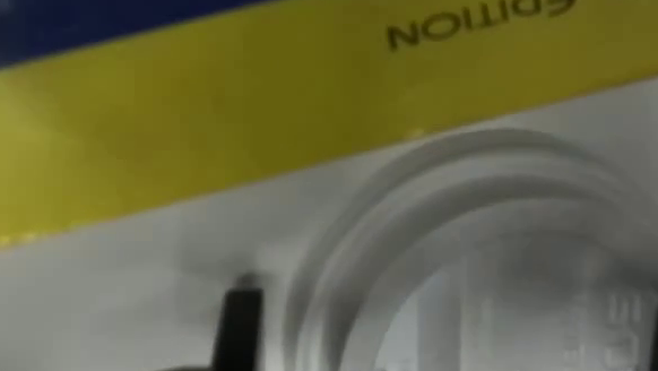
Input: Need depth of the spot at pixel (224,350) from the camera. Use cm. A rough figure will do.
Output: Approximately 13 centimetres.
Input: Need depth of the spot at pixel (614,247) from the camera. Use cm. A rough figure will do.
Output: Approximately 16 centimetres.
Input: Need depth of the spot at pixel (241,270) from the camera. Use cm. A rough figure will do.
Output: Approximately 17 centimetres.
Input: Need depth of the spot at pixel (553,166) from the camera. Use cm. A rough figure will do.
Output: Approximately 16 centimetres.
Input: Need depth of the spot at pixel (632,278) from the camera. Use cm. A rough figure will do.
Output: Approximately 16 centimetres.
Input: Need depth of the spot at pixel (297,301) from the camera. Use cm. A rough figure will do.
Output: Approximately 17 centimetres.
